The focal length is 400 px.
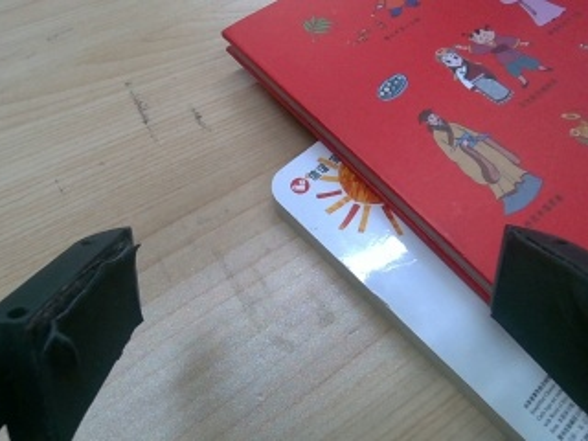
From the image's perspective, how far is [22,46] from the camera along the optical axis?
0.642ft

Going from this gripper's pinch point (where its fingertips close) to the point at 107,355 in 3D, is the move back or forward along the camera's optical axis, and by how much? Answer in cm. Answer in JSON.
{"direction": "back", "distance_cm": 3.7}

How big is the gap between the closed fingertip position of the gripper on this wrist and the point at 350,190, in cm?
3.8

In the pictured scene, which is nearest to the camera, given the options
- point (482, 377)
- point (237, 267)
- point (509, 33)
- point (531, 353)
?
point (531, 353)

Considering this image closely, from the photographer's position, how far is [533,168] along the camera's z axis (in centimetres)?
13.3

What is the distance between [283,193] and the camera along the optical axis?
142 millimetres

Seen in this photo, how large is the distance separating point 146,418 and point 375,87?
0.137 meters

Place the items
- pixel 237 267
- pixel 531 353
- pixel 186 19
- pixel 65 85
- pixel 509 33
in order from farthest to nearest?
pixel 186 19 → pixel 65 85 → pixel 509 33 → pixel 237 267 → pixel 531 353

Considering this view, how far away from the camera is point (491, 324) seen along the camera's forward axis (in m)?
0.121

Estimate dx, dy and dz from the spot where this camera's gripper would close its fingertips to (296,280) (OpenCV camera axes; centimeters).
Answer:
(-0.3, 1.3, 2.4)

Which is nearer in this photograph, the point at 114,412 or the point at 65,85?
the point at 114,412

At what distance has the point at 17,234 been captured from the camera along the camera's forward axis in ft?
0.478

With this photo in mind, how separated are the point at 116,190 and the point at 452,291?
0.128 meters

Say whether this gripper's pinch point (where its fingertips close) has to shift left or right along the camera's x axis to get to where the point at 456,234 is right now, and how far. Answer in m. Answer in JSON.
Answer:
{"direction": "right", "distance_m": 0.046}

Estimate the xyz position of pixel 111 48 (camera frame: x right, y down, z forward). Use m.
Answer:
(-0.092, -0.086, 0.195)

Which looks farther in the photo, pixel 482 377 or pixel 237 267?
pixel 237 267

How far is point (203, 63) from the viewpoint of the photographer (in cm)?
18.9

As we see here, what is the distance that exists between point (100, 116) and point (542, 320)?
177 mm

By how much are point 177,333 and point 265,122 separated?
0.094 m

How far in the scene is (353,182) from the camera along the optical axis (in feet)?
0.472

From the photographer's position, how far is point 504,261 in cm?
9.2

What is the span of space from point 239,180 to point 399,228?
0.064m

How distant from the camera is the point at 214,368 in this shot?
0.124 m

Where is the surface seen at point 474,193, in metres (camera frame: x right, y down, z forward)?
(0.057, -0.008, 0.129)

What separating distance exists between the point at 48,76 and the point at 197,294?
138 mm

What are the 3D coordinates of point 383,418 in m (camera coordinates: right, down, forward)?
(0.026, 0.058, 0.118)

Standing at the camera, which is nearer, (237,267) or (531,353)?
(531,353)
